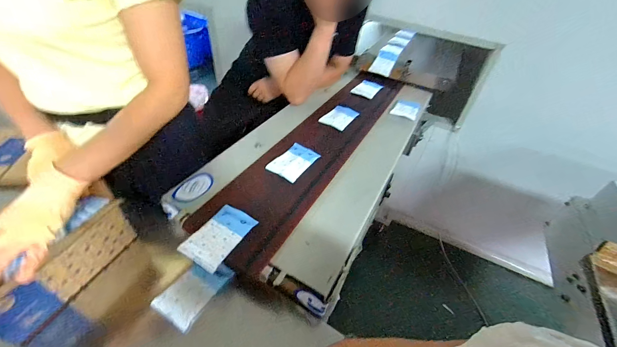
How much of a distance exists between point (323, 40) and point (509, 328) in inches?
31.97

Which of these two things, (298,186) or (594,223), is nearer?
(298,186)

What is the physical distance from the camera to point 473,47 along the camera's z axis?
1.019 metres

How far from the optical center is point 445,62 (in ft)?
3.926

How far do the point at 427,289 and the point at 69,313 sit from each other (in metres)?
1.458

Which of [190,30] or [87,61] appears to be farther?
[190,30]

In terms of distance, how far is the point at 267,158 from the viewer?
705mm

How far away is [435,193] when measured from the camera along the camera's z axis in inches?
61.69

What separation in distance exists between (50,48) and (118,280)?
1.521 feet

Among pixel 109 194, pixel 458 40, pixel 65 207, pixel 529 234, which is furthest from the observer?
pixel 529 234

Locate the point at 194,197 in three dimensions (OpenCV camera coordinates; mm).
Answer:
(-262, 55, 623)

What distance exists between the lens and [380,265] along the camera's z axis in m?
1.592

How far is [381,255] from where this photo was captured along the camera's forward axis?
5.167 feet

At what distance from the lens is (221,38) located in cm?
170.8

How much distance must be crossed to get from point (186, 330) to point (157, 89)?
0.429 metres

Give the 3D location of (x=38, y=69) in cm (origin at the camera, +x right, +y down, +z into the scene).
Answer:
(-44.0, -17.0, 44.0)

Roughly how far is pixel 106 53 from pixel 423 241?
61.09 inches

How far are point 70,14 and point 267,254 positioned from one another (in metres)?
0.539

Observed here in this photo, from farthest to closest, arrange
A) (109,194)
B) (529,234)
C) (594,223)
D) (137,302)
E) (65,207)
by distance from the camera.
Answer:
(529,234) > (594,223) > (137,302) > (109,194) > (65,207)

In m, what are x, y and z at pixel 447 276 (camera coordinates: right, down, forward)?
(0.713, 0.530, 1.385)

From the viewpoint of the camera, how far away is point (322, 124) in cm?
86.8

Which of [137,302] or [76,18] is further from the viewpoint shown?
[137,302]

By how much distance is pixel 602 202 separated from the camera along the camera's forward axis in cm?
75.5
